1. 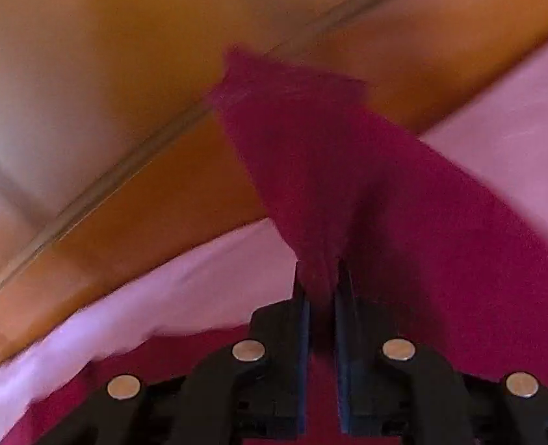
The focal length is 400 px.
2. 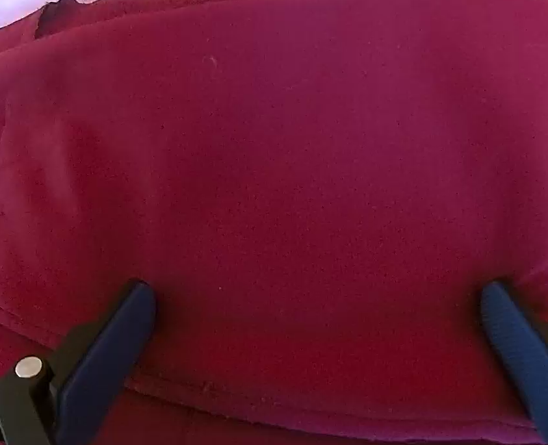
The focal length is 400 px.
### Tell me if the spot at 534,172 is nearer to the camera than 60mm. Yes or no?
no

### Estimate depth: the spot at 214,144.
129mm

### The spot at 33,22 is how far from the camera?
213mm

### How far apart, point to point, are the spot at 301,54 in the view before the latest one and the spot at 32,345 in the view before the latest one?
695mm

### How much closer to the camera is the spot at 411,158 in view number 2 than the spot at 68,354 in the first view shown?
432mm

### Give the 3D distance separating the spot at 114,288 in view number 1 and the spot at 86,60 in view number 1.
366mm

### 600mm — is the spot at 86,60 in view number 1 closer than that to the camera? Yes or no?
yes

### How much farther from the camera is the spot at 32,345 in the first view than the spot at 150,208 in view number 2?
521mm

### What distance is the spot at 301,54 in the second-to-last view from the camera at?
373mm

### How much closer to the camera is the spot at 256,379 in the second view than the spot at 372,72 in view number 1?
288mm

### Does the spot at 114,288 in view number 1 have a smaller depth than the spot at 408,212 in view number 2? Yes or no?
no

